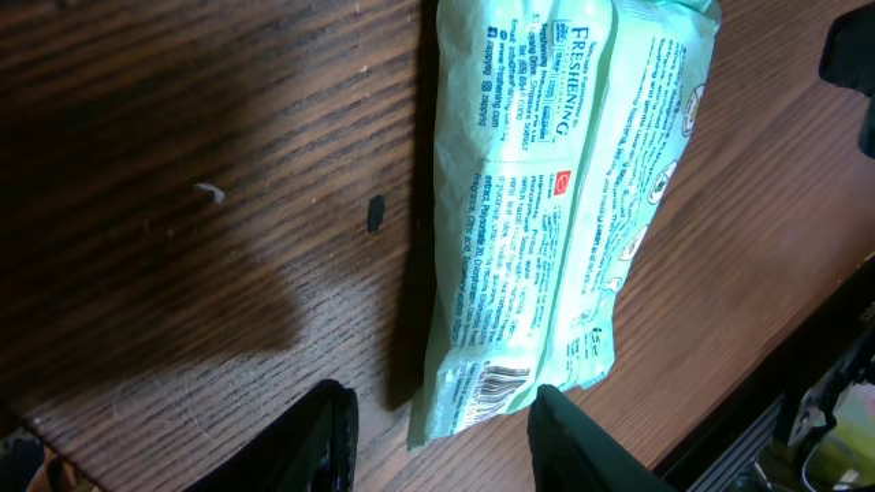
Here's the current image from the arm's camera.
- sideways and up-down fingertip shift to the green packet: Right by 2.7 cm, then up by 6.5 cm.
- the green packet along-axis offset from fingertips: 1.9 cm.
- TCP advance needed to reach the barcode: 1.6 cm.
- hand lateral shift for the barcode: Right by 1.7 cm.
